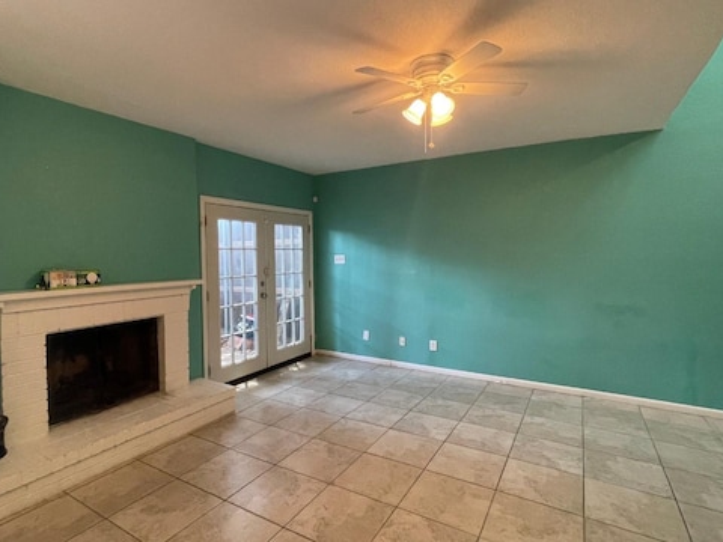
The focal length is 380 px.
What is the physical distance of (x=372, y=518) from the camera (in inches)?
80.4

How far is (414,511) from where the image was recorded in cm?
212

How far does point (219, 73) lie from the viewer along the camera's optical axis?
7.28ft

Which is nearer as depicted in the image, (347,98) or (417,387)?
(347,98)

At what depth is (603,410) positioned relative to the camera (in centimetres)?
355

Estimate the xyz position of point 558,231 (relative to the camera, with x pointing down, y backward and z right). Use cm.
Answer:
(-40, -392, 196)

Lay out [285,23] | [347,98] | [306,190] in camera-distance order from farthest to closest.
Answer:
1. [306,190]
2. [347,98]
3. [285,23]

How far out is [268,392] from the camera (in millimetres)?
3877

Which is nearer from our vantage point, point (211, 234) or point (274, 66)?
point (274, 66)

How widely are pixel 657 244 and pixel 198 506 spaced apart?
4.20 meters

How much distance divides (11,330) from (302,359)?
329 cm

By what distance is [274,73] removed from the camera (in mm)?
2239

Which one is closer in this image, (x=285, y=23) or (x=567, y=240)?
(x=285, y=23)

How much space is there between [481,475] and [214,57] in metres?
3.01

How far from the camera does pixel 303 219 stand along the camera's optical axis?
5.10m

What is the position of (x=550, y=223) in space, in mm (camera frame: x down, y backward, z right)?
(-481, -3950, 1897)

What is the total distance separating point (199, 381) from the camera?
3472mm

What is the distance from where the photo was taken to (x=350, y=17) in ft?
5.67

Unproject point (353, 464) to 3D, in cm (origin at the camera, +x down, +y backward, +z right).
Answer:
(132, -257, -7)

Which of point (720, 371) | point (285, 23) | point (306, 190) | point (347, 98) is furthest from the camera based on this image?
point (306, 190)

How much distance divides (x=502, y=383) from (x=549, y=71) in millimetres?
3082

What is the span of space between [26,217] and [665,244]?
5.10 metres

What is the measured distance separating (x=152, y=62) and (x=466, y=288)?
357 cm
